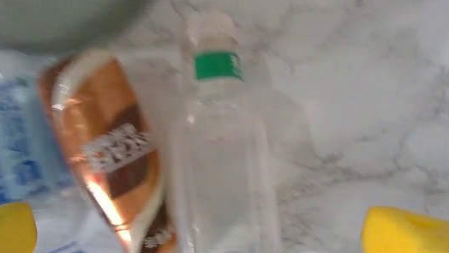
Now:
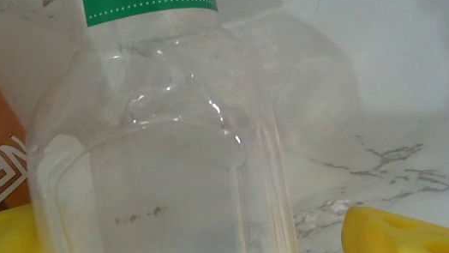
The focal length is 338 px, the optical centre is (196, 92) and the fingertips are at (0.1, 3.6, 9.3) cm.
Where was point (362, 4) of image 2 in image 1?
[308, 86]
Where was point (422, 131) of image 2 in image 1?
[342, 148]
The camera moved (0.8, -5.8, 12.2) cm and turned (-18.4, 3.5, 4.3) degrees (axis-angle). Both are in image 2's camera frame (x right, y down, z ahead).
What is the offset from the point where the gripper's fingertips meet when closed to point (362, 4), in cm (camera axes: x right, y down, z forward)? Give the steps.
Same point in image 1: (308, 86)
Lens distortion: small
Without the rotation = (308, 86) rotated by (18.4, -3.5, -4.3) degrees = (287, -34)
Disparity in x = 287 - 362 = -75 px
Pixels from centre = 287 - 196 = 91 px
Depth = (focal length · move right - pixels from centre · move ahead) / disparity = (338 · 0.8 - 91 · 12.2) / (-75) = (270.4 - 1110.2) / (-75) = -839.8 / (-75) = 11.2 cm
Right of the camera = (x - centre x) · depth / focal length = (362 - 196) · 11.2 / 338 = 5.5 cm
Down from the camera = (y - centre y) · depth / focal length = (4 - 92) · 11.2 / 338 = -2.9 cm
Offset = (right, down, depth) - fingertips = (5.5, -2.9, 11.2) - (0.1, 3.6, 9.3) = (5.4, -6.5, 1.9) cm
Between the fingers? no
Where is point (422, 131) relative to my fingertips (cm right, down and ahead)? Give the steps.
Same point in image 1: (342, 148)
Lens distortion: small
Without the rotation = (342, 148) rotated by (18.4, -3.5, -4.3) degrees = (318, 28)
Disparity in x = 318 - 422 = -104 px
Pixels from centre = 318 - 196 = 122 px
Depth = (focal length · move right - pixels from centre · move ahead) / disparity = (338 · 0.8 - 122 · 12.2) / (-104) = (270.4 - 1488.4) / (-104) = -1218 / (-104) = 11.7 cm
Right of the camera = (x - centre x) · depth / focal length = (422 - 196) · 11.7 / 338 = 7.8 cm
Down from the camera = (y - centre y) · depth / focal length = (131 - 92) · 11.7 / 338 = 1.3 cm
Offset = (right, down, depth) - fingertips = (7.8, 1.3, 11.7) - (0.1, 3.6, 9.3) = (7.7, -2.3, 2.4) cm
Between the fingers? no
